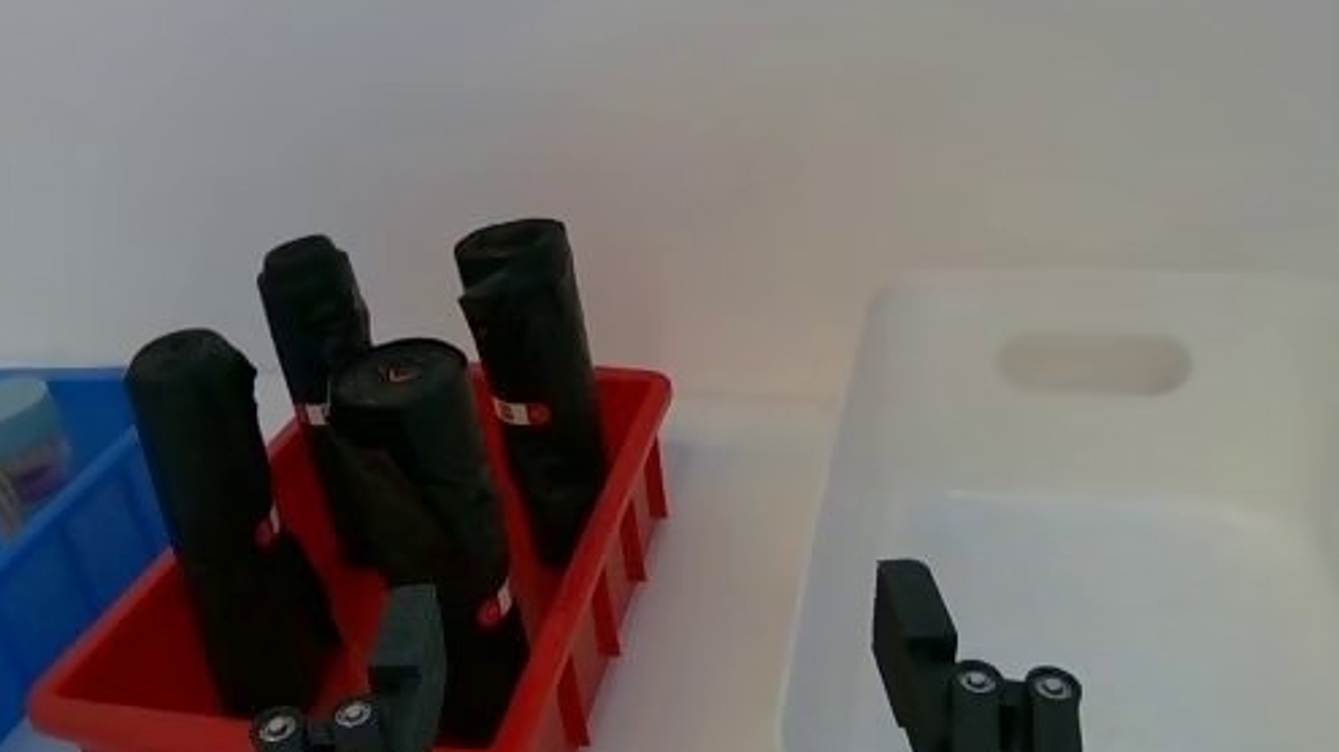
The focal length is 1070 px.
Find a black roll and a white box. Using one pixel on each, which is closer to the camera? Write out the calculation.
Black roll: pixel (515, 266), depth ≈ 42.5 cm
White box: pixel (1188, 490), depth ≈ 47.2 cm
Comparison: 42.5 < 47.2
Answer: black roll
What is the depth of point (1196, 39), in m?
0.48
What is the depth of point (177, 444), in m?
0.36
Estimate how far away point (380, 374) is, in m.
0.34
